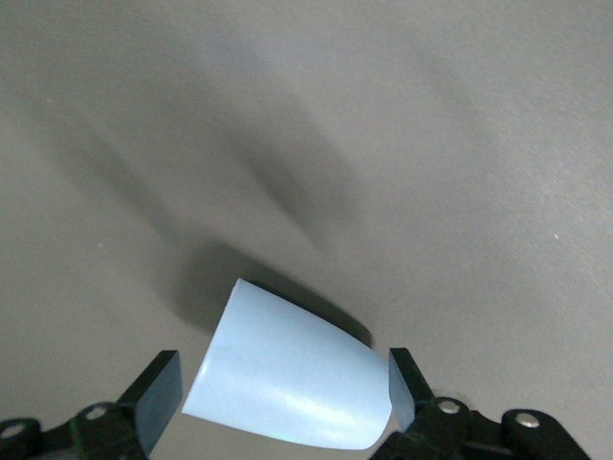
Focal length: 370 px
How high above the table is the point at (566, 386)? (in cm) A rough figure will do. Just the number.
0
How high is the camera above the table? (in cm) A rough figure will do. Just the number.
19
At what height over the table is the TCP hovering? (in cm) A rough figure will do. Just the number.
7
